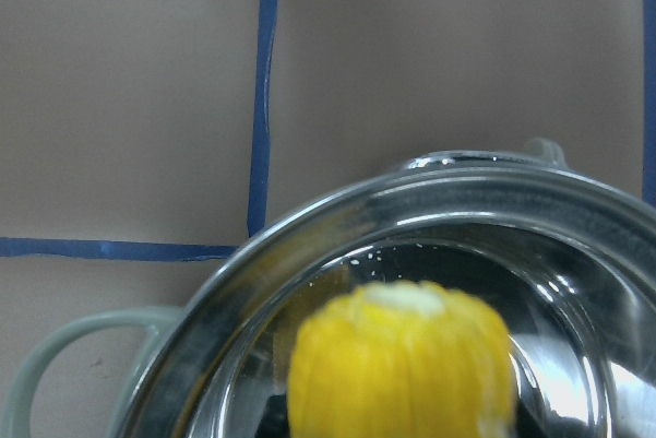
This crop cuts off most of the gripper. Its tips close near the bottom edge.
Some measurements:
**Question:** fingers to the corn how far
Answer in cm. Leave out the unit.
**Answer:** 3.2

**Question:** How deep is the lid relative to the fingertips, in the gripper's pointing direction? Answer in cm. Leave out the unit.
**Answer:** 4.8

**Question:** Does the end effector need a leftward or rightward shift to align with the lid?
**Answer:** right

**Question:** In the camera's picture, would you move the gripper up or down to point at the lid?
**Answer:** up

